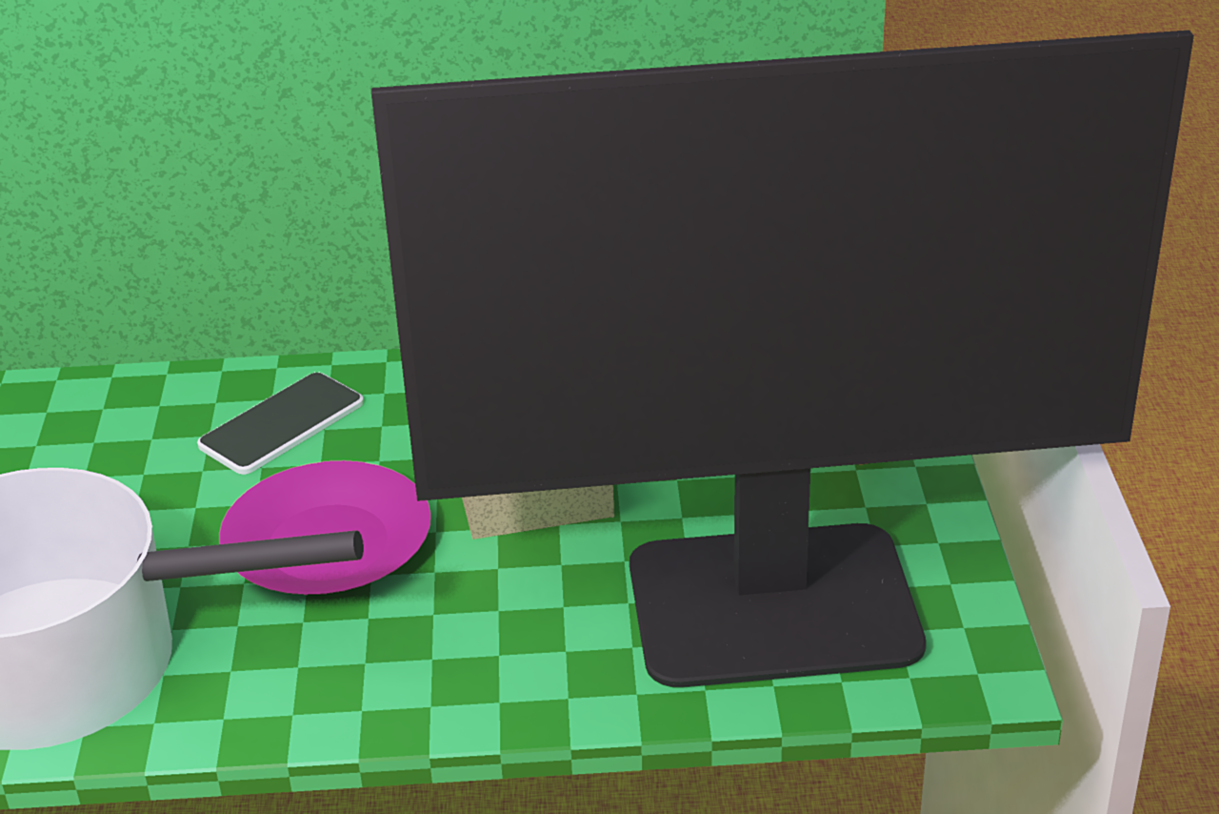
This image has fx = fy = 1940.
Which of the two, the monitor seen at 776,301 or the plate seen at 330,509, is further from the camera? the plate
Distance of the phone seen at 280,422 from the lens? 1.77m
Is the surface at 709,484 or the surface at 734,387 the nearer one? the surface at 734,387
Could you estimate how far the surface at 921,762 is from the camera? 2.44m
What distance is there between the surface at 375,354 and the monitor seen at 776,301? 0.60m
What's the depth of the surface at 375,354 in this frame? 1.87m
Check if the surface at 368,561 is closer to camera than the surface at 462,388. nope
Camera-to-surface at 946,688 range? 1.47m
